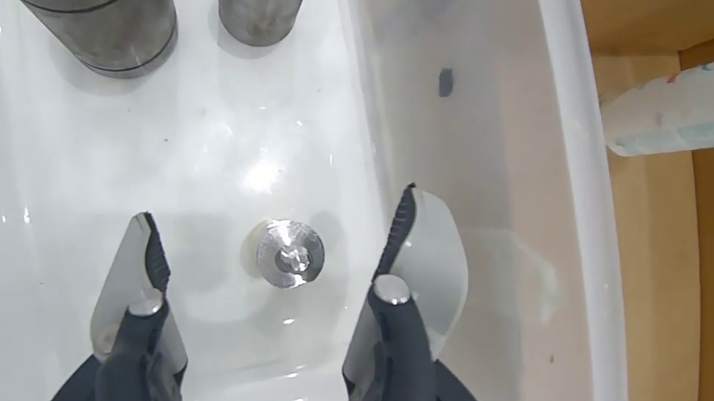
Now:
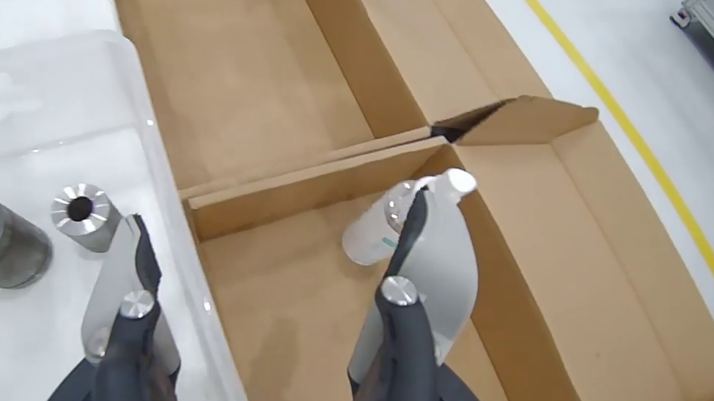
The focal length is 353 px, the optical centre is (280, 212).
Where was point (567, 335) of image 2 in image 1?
out of view
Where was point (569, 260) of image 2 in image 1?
out of view
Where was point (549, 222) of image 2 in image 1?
out of view
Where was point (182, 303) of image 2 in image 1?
[365, 152]
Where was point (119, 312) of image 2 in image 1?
on the gripper
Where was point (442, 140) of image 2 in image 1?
out of view
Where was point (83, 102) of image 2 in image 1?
out of view
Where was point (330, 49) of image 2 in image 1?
out of view
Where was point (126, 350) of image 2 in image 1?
on the gripper
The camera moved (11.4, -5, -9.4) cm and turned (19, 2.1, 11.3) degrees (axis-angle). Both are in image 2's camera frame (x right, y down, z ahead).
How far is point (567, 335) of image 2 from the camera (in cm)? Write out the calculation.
Same point in image 1: out of view, so can't triangulate
Depth ≈ 24.7 cm
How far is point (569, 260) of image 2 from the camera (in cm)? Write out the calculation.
Same point in image 1: out of view, so can't triangulate
Depth ≈ 29.2 cm
